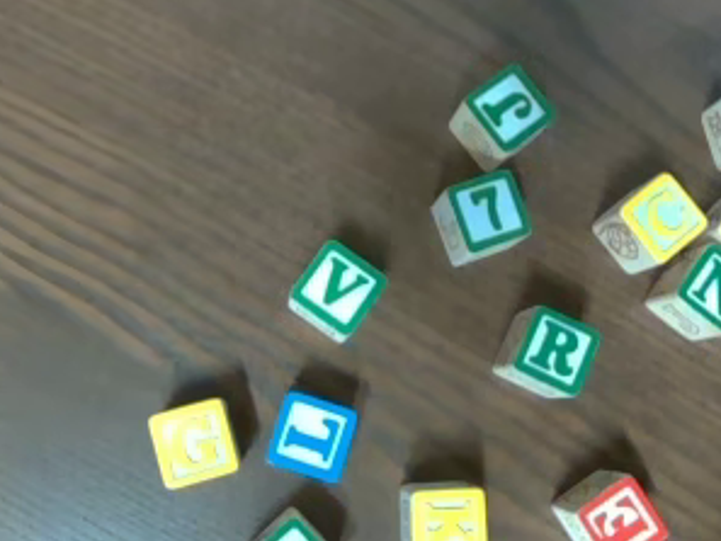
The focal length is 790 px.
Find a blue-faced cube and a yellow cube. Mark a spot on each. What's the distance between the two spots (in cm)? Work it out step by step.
Blue-faced cube: pixel (316, 425), depth ≈ 31.8 cm
Yellow cube: pixel (192, 430), depth ≈ 31.5 cm
Difference in the image plane ≈ 4.9 cm
Depth difference = 31.8 - 31.5 = 0.3 cm
Distance = √(difference in the image plane² + depth difference²) = √(4.9² + 0.3²) = 4.9 cm
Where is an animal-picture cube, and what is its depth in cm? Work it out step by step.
Pixel: (503, 115)
Edge pixels: (465, 146), (537, 88)
Size in the image = √((537 - 465)² + (146 - 88)²) = 92 px
Actual size ≈ 3.8 cm
Depth = focal length · actual size / size in the image = 790 · 3.8 / 92 = 32.6 cm
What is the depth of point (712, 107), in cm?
36.3
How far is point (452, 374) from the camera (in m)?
0.354
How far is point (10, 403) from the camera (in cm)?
34.0
